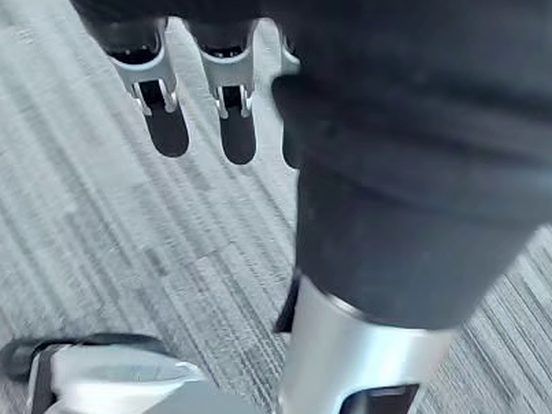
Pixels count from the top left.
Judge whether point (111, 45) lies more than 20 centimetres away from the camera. no
